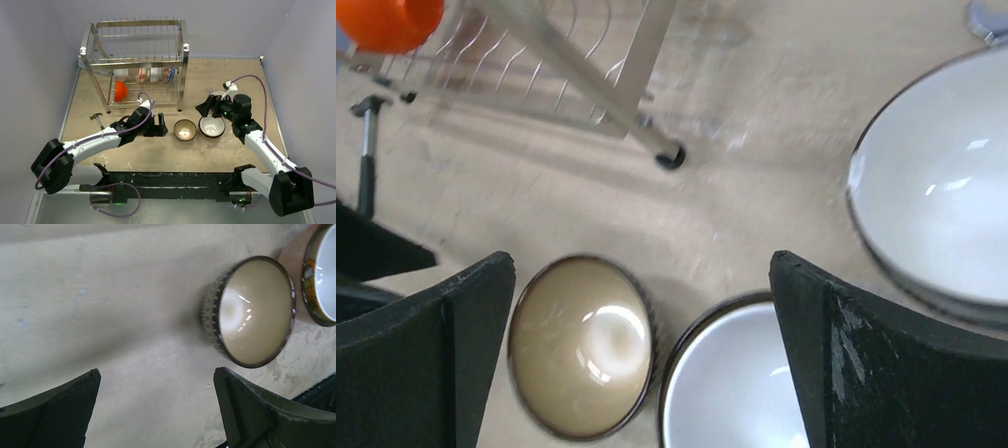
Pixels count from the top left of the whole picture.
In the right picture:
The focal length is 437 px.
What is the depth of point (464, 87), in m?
0.481
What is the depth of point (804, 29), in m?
0.308
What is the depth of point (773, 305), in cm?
20.7
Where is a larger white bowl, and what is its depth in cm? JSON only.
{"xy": [975, 177], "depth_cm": 17.9}
